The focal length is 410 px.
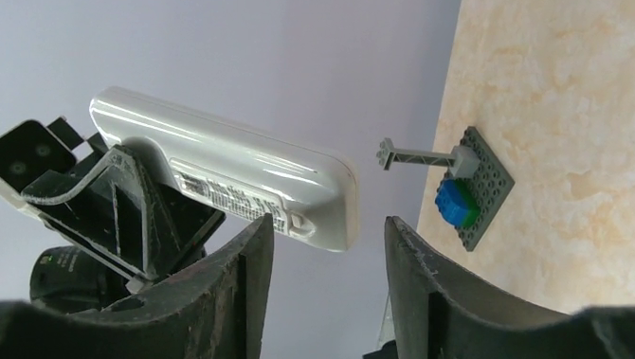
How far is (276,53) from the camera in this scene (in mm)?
667

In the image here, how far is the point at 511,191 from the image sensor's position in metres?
0.494

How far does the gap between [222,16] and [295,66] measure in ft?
0.447

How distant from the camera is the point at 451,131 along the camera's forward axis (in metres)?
0.643

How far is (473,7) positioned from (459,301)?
0.642m

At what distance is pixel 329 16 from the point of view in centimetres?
66.3

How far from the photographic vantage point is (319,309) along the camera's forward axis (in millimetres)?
814

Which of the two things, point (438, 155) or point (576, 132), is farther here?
point (438, 155)

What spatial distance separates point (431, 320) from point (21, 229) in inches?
30.90

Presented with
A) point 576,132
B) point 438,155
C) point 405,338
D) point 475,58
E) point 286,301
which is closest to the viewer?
point 405,338

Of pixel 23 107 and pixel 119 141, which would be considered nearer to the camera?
pixel 119 141

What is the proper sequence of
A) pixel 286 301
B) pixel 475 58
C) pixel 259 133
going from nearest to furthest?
pixel 259 133
pixel 475 58
pixel 286 301

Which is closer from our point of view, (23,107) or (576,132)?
(576,132)

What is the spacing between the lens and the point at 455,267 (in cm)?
9.5

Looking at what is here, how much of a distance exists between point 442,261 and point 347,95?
0.628 m

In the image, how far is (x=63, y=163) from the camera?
0.289 m

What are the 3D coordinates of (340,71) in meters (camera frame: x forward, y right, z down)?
(0.691, 0.040, -0.184)

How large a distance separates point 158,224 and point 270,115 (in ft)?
1.663

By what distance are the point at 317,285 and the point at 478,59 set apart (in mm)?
497

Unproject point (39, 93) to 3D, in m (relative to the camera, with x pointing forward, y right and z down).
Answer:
(0.630, -0.417, -0.130)

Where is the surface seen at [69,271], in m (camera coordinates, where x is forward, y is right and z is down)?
(0.307, -0.179, 0.067)

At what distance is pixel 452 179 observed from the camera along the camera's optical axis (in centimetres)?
58.6

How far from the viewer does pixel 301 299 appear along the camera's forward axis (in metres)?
0.801
